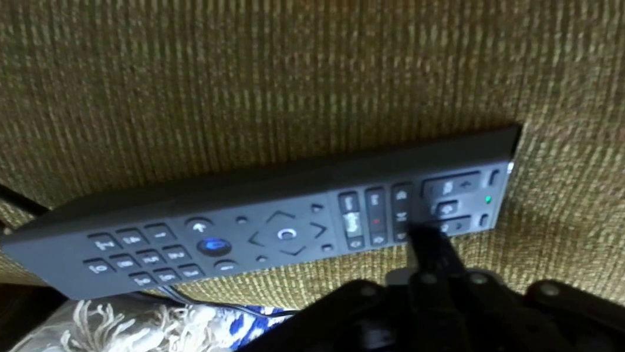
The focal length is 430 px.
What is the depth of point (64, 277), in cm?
16.0
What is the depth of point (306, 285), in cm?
20.7
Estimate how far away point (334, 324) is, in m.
0.105
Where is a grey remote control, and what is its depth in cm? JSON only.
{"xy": [267, 227], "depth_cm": 14.9}
